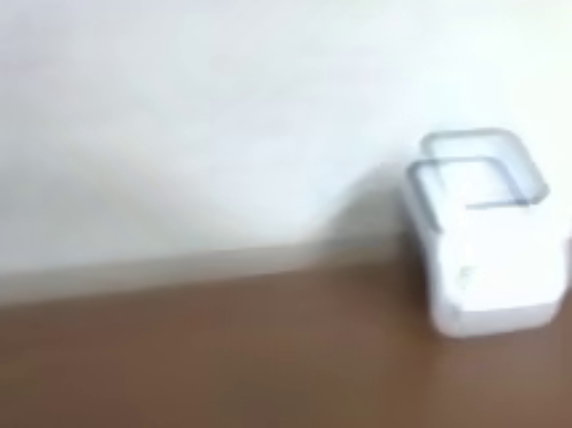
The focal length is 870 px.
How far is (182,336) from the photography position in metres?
0.57

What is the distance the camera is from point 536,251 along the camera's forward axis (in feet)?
1.78

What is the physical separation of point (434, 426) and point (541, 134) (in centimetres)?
29.9

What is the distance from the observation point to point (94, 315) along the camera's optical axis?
23.96 inches

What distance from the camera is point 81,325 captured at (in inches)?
23.35

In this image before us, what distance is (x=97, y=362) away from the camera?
54.7cm

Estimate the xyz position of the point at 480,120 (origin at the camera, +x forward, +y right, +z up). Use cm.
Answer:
(65.7, 15.1, 7.2)

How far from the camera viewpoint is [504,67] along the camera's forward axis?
645mm

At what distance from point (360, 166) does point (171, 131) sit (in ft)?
0.47

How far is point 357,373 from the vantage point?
519 mm

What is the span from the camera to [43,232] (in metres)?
0.63

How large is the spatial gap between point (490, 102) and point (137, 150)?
266 millimetres

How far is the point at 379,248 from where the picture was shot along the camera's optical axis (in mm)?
680

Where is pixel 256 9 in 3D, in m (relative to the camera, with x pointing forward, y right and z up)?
(0.602, -0.018, 0.141)

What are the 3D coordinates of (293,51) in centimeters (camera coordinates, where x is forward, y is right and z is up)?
(61.6, 0.7, 11.5)

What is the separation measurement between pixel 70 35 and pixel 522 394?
1.213 ft
